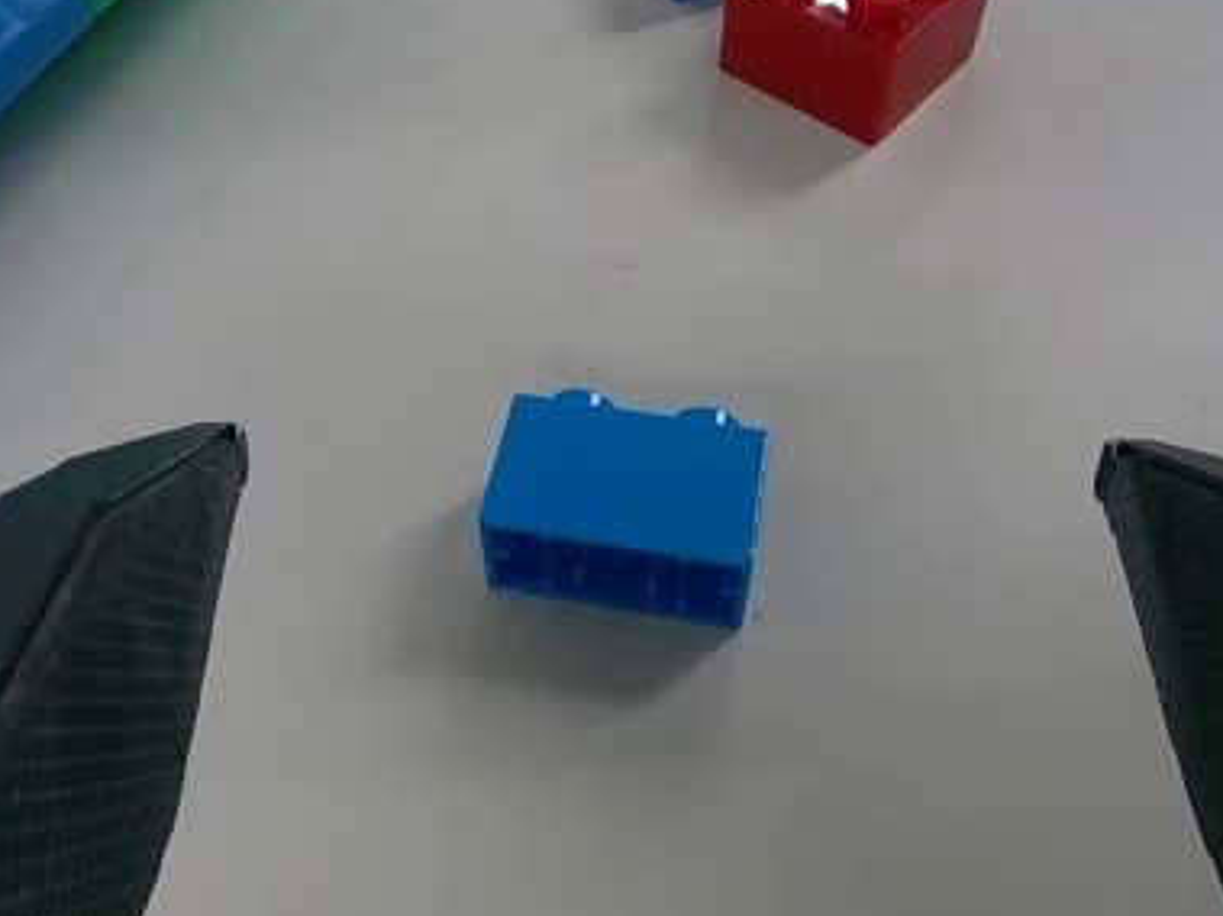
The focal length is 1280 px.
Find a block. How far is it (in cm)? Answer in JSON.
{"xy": [621, 507], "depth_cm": 14.7}
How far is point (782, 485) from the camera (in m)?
0.167
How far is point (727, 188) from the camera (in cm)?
20.3
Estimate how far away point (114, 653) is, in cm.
7.3
